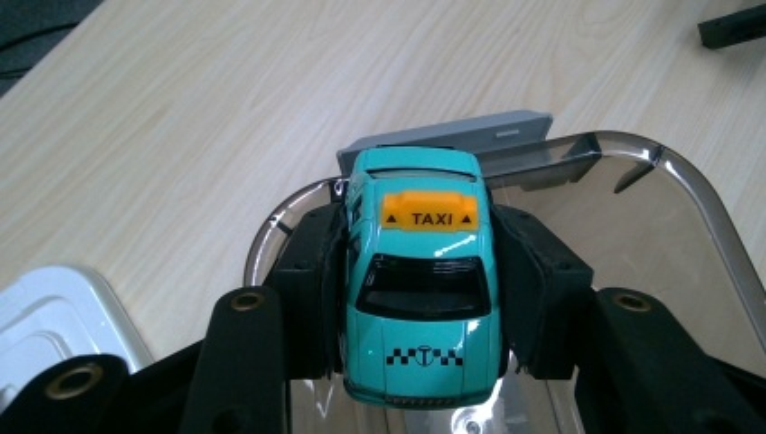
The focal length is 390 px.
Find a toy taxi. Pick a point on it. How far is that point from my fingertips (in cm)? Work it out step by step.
Where the fingertips would meet: pixel (418, 239), depth: about 11.2 cm
Toy taxi: pixel (418, 286), depth: about 8.8 cm
Forward = object depth - fingertip depth = 8.8 - 11.2 = -2.4 cm
Right of the fingertips: about -0.2 cm
Down from the fingertips: about 0.9 cm
Total distance = sqrt(forward^2 + right^2 + down^2) = sqrt((-2.4)^2 + (-0.2)^2 + 0.9^2) = 2.6 cm
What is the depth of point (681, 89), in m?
0.287
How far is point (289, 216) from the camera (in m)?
0.134
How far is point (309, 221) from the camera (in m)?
0.097
